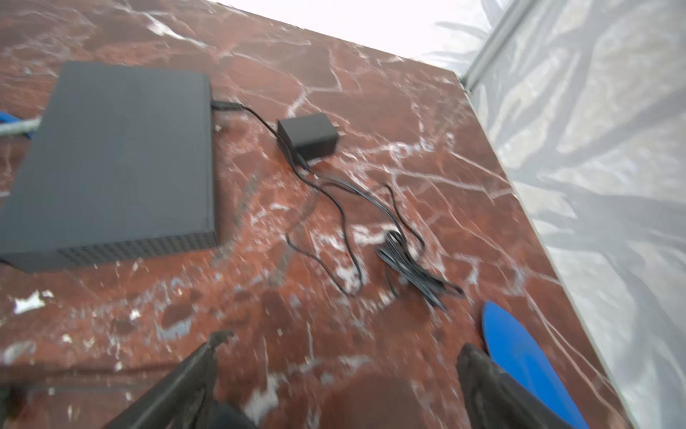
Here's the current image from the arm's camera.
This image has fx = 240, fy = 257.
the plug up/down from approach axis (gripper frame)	0.051 metres up.
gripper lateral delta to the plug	0.021 metres to the left.
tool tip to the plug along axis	0.164 metres.
